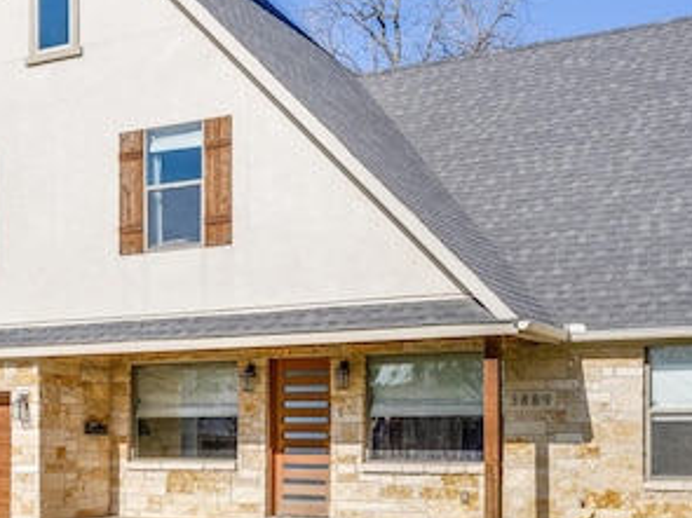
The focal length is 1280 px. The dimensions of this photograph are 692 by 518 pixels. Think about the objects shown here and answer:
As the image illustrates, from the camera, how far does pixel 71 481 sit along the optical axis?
15.3 m

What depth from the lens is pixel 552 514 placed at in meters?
13.5

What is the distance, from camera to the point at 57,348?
48.6ft

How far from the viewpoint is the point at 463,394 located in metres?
14.1

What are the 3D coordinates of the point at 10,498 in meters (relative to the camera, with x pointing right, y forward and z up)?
(-4.04, 15.39, -2.88)

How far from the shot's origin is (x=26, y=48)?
16070 millimetres

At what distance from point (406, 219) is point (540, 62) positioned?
17.6ft

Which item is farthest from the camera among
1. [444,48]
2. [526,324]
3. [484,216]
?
[444,48]

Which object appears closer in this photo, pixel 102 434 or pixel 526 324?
pixel 526 324

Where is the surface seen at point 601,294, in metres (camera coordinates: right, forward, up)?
(2.69, 13.67, -0.37)

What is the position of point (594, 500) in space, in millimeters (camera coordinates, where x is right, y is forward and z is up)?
(2537, 13335, -2468)

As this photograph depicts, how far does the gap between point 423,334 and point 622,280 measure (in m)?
2.37

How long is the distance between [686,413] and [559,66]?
608 cm

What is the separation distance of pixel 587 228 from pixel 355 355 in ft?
9.82

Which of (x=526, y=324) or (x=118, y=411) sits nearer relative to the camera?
(x=526, y=324)

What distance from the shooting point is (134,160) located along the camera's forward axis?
599 inches

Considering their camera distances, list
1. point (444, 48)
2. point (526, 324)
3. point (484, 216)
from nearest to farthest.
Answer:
point (526, 324) → point (484, 216) → point (444, 48)

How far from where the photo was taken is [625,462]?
43.4ft

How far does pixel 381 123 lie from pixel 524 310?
4.85 meters

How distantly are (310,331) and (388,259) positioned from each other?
1.14m

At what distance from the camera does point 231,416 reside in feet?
50.4

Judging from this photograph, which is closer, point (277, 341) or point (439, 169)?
point (277, 341)

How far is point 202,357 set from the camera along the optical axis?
50.6ft
